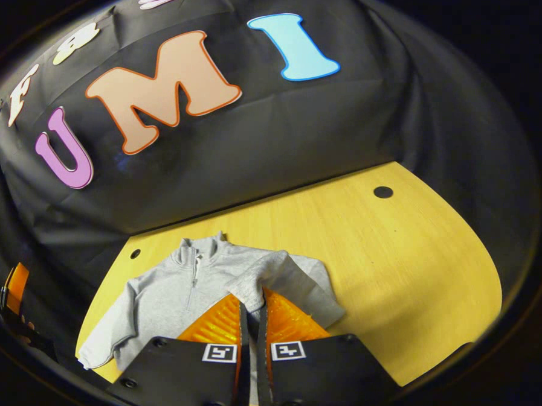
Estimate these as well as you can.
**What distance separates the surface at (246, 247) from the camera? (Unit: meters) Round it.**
Roughly 0.45 m

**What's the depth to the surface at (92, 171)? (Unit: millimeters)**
Roughly 422 mm

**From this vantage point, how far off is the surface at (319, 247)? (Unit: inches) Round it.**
Roughly 16 in

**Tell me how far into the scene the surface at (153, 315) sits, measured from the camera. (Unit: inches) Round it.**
Roughly 12 in

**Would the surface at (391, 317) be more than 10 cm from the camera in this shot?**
Yep

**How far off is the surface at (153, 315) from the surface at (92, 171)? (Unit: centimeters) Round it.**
Roughly 53 cm

